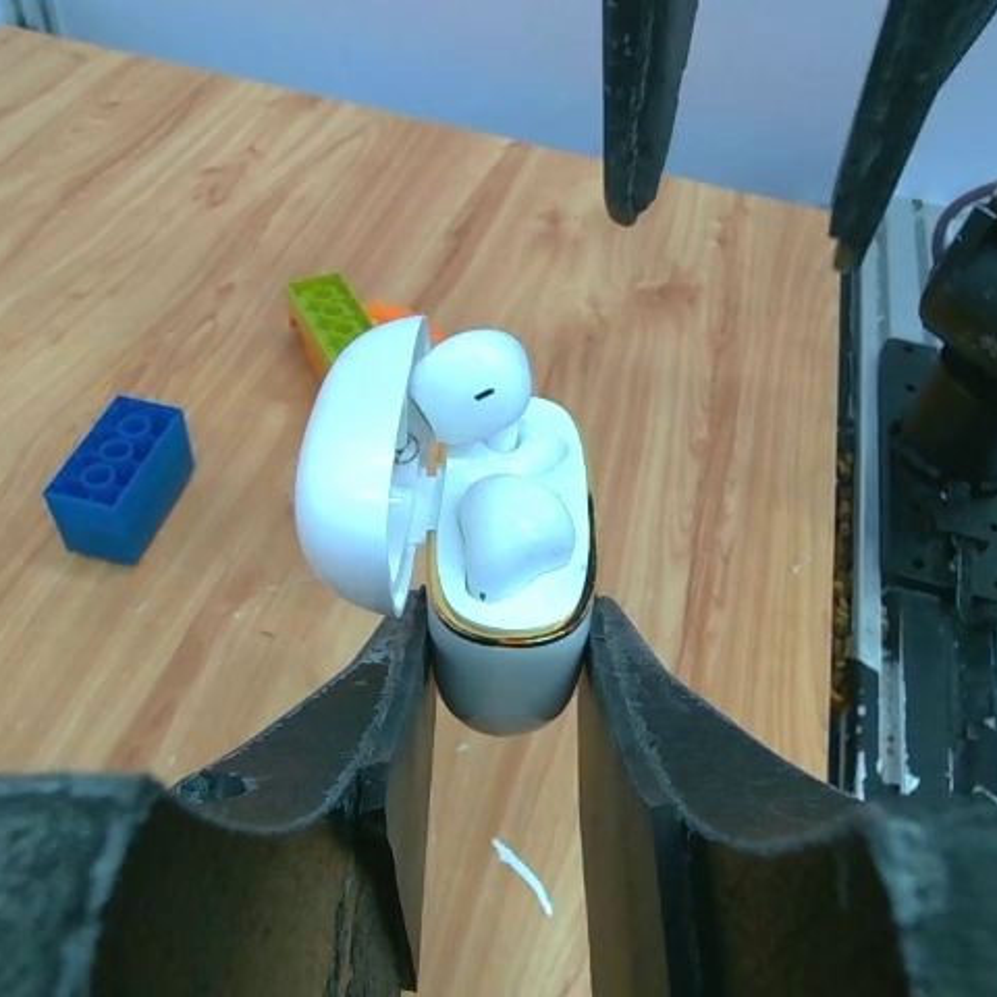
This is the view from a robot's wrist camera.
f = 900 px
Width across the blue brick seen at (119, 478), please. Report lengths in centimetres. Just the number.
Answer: 5
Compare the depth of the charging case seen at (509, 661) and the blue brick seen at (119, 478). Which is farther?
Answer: blue brick
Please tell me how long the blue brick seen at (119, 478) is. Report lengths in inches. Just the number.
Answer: 3
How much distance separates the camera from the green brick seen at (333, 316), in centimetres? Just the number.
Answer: 48
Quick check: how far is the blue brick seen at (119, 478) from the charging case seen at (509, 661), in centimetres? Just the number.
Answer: 33
